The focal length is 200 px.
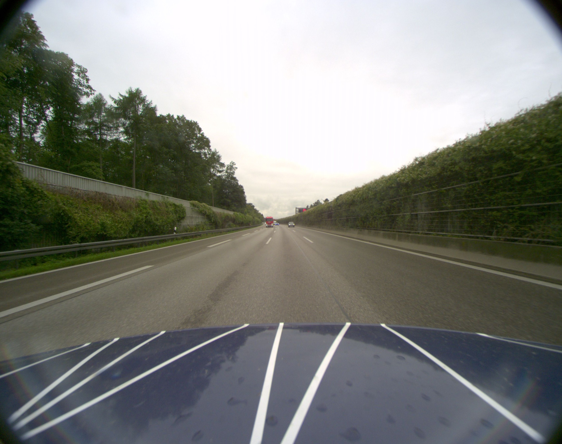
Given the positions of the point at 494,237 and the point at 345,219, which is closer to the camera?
the point at 494,237

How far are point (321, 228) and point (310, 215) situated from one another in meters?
13.0

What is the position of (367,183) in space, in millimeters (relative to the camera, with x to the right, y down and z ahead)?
(7654, -3619, 17669)

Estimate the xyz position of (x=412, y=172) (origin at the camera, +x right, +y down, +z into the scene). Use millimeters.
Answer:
(7315, -2867, 11041)

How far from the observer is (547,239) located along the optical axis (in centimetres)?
543

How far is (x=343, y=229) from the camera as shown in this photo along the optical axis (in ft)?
70.2

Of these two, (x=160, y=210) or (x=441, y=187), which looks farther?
(x=160, y=210)

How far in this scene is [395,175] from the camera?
11928mm

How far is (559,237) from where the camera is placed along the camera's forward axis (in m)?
5.16

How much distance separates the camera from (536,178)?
5746mm

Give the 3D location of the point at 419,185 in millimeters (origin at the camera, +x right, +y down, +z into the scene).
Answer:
(7131, -1996, 10258)

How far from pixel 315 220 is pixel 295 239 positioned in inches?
948

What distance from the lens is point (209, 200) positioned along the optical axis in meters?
79.5

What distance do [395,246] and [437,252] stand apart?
287cm

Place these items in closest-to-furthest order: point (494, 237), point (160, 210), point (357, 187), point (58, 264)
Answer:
point (494, 237), point (58, 264), point (160, 210), point (357, 187)

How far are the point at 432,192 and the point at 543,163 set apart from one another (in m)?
4.36

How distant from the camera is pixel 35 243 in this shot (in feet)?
29.4

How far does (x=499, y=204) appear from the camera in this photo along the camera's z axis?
21.6 feet

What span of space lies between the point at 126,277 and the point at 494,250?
461 inches

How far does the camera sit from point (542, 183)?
561cm

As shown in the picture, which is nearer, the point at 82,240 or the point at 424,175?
the point at 424,175

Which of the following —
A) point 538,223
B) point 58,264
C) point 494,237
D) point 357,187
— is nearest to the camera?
point 538,223

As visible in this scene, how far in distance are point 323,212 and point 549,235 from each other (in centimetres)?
2964
